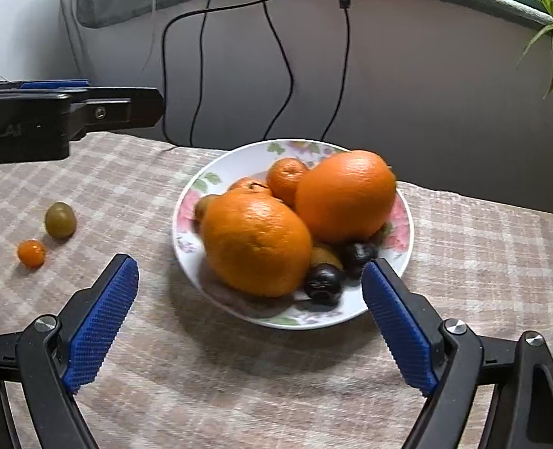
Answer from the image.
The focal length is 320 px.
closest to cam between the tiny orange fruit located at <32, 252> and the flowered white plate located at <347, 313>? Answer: flowered white plate
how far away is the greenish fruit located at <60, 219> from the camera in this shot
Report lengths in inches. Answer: 9.1
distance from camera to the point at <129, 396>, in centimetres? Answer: 16.5
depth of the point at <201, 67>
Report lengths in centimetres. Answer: 40.3
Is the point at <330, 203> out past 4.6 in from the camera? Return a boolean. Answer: True
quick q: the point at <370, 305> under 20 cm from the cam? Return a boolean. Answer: True
